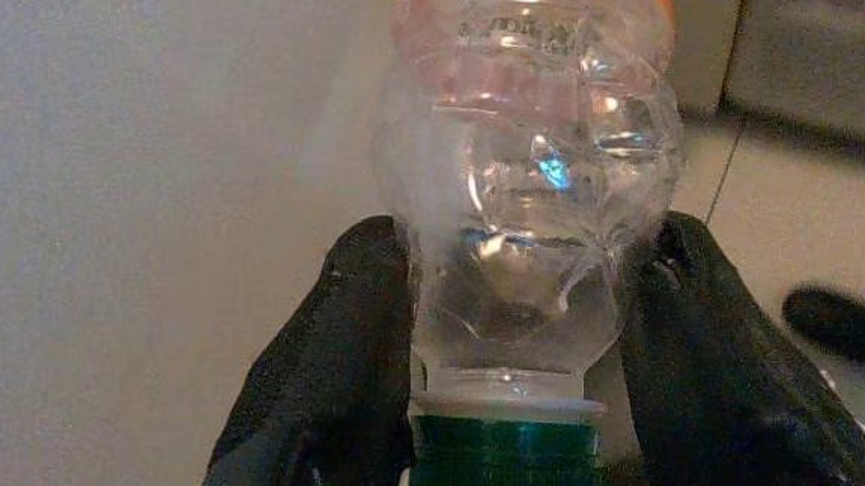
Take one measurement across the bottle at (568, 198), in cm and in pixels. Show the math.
Actual size ~ 4.1 cm
Endpoints: (388, 198), (670, 198)
Size in the image = 670 - 388 = 282 px
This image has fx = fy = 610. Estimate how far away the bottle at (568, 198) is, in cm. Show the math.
Depth = focal length * actual size / size in the image = 610 * 4.1 / 282 = 8.9 cm
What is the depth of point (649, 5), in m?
0.100
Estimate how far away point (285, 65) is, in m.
0.258
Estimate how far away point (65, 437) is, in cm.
21.1
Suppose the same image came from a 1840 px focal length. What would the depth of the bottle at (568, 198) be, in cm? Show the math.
Depth = focal length * actual size / size in the image = 1840 * 4.1 / 282 = 26.8 cm
